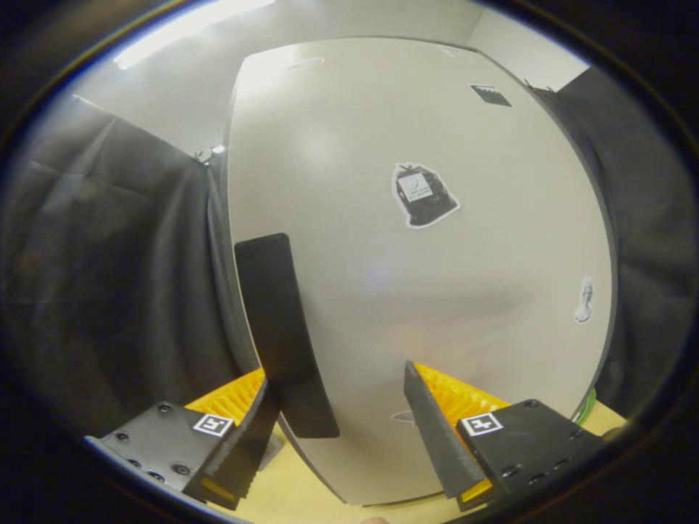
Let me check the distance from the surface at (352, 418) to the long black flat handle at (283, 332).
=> 0.093 m
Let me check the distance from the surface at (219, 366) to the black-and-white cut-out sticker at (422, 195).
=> 0.949 m
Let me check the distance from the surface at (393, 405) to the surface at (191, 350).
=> 0.804 m
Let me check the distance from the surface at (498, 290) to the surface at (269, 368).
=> 0.146 m
